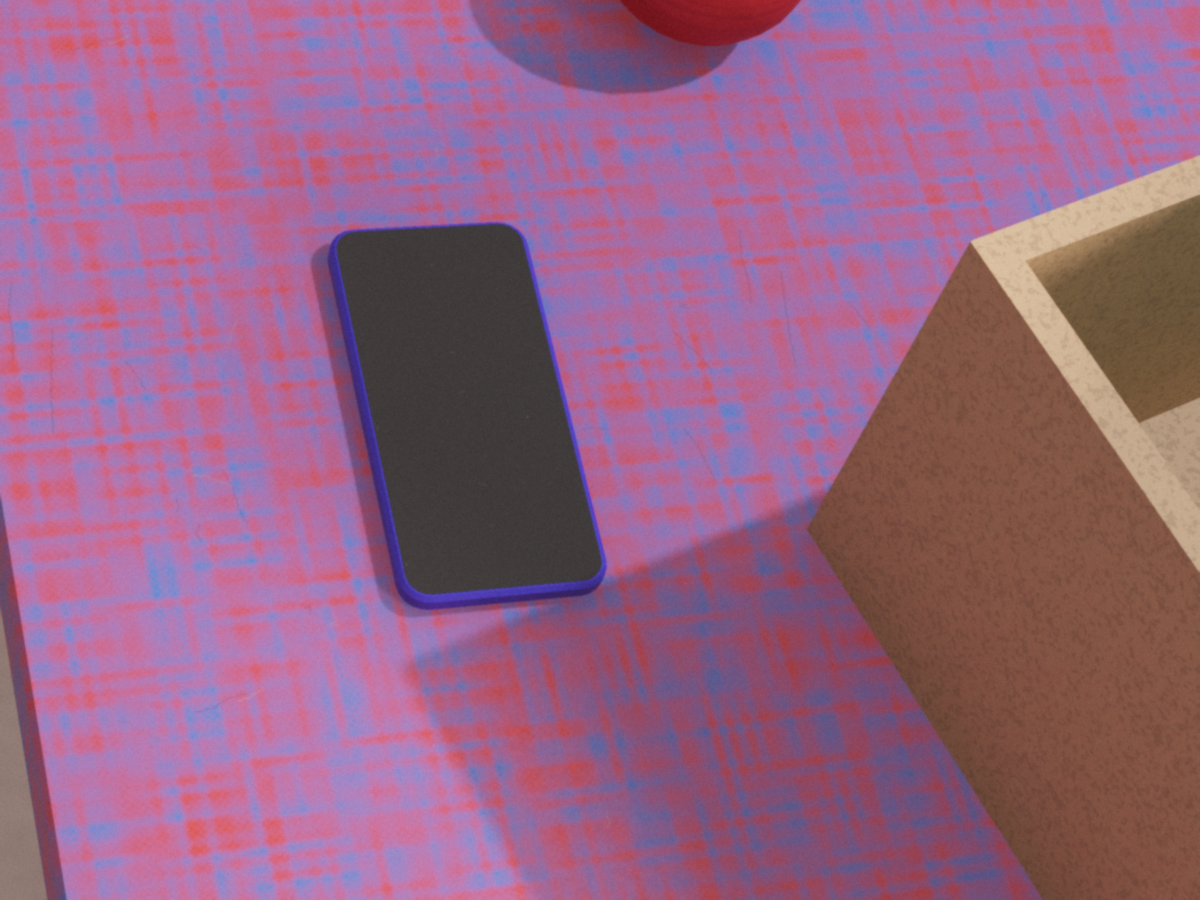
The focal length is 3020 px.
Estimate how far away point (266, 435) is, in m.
0.987
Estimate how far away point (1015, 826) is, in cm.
96.2
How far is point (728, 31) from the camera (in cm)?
108.0
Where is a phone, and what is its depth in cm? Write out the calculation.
Position in the image: (464, 416)
Opposite edges: (364, 434), (564, 392)
Apparent size = sqrt((564 - 364)^2 + (434 - 392)^2) = 204 px
True size: about 7.1 cm
Depth = focal length * true size / apparent size = 3020 * 7.1 / 204 = 105.1 cm
